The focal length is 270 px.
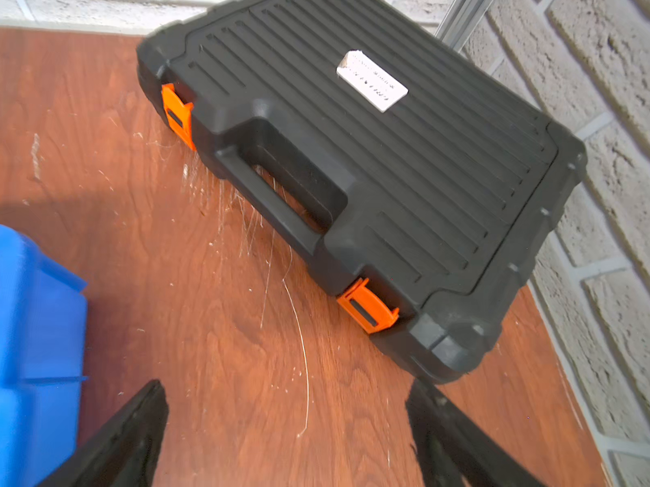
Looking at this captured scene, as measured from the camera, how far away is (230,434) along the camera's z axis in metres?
0.198

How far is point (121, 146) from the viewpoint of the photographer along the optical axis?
0.257m

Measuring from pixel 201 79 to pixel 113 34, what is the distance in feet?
0.760

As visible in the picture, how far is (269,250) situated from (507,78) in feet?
1.240

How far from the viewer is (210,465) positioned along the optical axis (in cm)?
18.7

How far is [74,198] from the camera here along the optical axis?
226 millimetres

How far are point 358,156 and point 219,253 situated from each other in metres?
0.146

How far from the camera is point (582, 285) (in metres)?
0.326

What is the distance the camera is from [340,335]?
247 millimetres

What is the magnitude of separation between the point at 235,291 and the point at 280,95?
164 mm

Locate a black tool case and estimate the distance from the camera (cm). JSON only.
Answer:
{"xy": [376, 169], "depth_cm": 22.4}

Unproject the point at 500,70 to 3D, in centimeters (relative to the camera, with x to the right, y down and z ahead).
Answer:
(22.9, -21.6, 39.7)

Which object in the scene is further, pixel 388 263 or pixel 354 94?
pixel 354 94

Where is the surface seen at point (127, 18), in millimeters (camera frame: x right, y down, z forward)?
(-270, -291, 333)

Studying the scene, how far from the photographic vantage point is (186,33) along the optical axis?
22.8 cm

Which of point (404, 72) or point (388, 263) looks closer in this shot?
point (388, 263)

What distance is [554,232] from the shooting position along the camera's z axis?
1.140ft

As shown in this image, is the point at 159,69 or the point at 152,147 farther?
the point at 152,147
